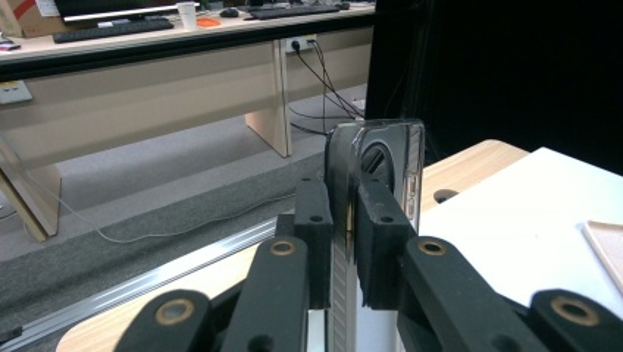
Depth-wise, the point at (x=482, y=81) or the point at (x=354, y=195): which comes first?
point at (x=354, y=195)
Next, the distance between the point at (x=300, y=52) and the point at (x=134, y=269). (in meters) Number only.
1.23
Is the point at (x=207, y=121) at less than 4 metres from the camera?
yes
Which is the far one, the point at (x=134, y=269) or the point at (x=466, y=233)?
point at (x=134, y=269)
